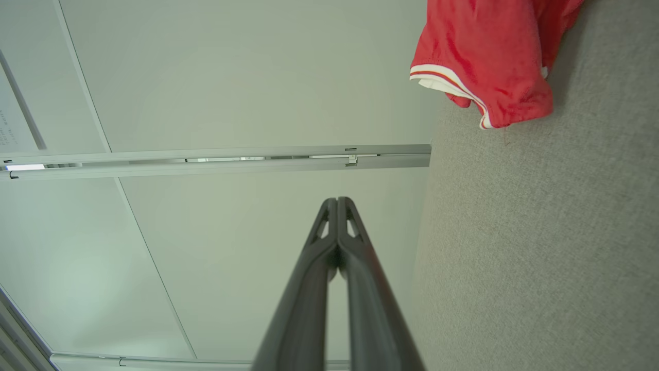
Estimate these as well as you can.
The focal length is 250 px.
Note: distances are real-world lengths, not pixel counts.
**Question:** How much distance lies between pixel (276,51) and pixel (145,110), point to point? Reply in plain English.
**Answer:** About 28.7 centimetres apart.

**Question:** Range to pixel (498,30)? Reply in plain English.
**Answer:** 15.2 centimetres, roughly.

**Question:** Say how far pixel (237,193) is from pixel (169,349). Reply in plain English.
**Answer:** roughly 67.3 centimetres

**Question:** Quick one: depth of pixel (169,349)? Reply in plain English.
**Answer:** Depth: 82.8 centimetres.

**Question:** Can you tell if pixel (145,110) is more than 25 centimetres away from the camera?
**Answer:** Yes

**Question:** Work out how far pixel (237,193) is from the camera's viewpoint. Reply in plain English.
**Answer:** It's 57.8 centimetres away.

